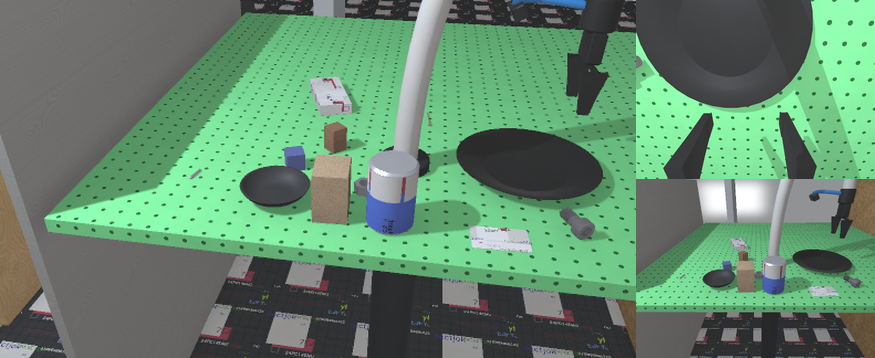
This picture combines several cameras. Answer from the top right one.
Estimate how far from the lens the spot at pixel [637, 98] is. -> 312 millimetres
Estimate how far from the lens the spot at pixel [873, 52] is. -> 259 millimetres
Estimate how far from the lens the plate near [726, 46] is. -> 256 millimetres
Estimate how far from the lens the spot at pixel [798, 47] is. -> 240 millimetres
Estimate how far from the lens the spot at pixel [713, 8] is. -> 230 millimetres
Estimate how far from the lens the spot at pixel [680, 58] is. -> 263 millimetres
